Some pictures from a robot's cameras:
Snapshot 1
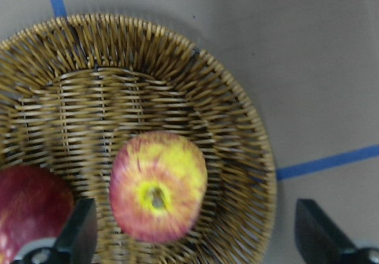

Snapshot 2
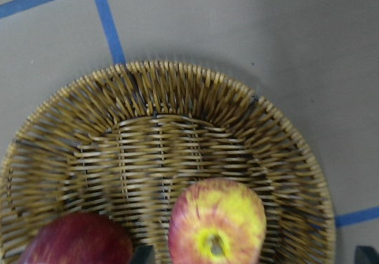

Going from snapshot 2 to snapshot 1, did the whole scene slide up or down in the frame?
up
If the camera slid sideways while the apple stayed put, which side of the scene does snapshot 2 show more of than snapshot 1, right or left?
left
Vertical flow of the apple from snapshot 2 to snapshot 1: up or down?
up
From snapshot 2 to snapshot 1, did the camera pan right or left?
right
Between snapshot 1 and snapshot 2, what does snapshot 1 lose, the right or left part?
left
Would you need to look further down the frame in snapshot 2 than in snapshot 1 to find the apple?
yes
